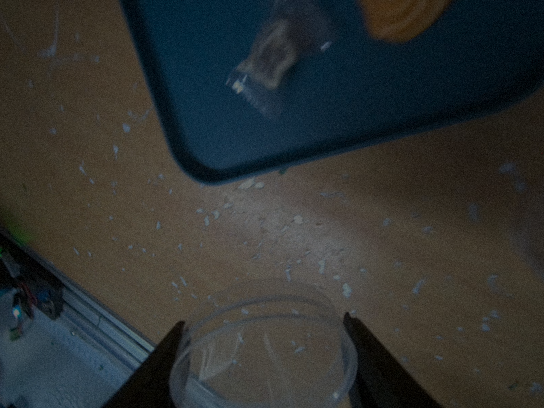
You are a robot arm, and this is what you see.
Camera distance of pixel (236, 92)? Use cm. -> 15.3 cm
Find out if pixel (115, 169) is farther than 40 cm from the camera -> no
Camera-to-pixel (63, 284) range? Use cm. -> 30.2 cm
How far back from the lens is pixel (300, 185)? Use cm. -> 16.0 cm
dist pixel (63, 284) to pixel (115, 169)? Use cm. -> 21.1 cm
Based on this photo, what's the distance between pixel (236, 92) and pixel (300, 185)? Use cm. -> 7.4 cm
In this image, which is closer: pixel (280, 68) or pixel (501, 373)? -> pixel (280, 68)
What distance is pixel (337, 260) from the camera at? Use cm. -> 16.8 cm
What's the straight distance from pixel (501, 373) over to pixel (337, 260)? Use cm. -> 12.0 cm
